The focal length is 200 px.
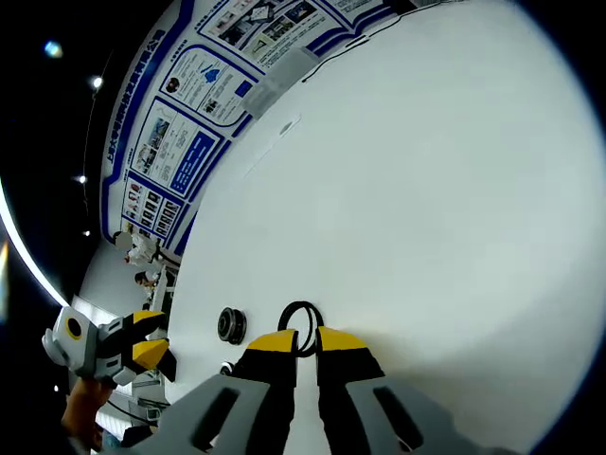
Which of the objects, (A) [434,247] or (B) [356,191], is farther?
(B) [356,191]

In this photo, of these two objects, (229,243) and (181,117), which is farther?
(181,117)

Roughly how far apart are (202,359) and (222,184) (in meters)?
0.622

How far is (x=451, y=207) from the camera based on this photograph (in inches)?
3.98

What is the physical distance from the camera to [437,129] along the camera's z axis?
127 mm

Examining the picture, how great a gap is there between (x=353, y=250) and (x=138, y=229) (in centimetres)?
402.2

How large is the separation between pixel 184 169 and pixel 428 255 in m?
2.758

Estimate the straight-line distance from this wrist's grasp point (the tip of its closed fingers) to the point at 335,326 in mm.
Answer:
16

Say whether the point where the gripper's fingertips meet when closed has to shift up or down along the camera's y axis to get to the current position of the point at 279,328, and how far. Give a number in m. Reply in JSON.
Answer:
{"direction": "down", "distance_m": 0.020}

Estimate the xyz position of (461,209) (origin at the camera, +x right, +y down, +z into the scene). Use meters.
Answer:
(0.094, -0.015, 0.095)

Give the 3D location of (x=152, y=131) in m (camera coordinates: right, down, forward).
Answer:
(-1.841, -1.240, 1.621)

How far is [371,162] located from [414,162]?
4.5 cm

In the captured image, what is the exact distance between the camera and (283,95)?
31.49 inches

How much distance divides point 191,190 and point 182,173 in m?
0.291

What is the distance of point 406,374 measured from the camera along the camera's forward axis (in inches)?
3.09

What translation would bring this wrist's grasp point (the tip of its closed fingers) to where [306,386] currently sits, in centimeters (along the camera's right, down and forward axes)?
(-0.4, 4.9, -0.9)

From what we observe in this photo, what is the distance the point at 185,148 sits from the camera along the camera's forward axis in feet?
6.318

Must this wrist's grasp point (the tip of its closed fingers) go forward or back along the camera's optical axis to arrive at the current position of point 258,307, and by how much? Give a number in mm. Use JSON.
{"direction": "forward", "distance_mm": 76}

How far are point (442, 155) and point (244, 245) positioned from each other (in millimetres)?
275

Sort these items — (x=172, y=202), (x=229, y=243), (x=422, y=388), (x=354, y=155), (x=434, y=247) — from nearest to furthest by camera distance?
(x=422, y=388), (x=434, y=247), (x=354, y=155), (x=229, y=243), (x=172, y=202)

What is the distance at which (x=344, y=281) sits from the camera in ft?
0.460

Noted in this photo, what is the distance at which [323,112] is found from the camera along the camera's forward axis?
31.7cm

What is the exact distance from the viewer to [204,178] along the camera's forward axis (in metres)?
2.321

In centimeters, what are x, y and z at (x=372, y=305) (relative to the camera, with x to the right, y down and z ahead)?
(4.1, 4.4, 11.5)

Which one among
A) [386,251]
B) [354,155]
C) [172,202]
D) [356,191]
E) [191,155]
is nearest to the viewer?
[386,251]

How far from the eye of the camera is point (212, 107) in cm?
164.5

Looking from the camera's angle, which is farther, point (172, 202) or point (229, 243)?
point (172, 202)
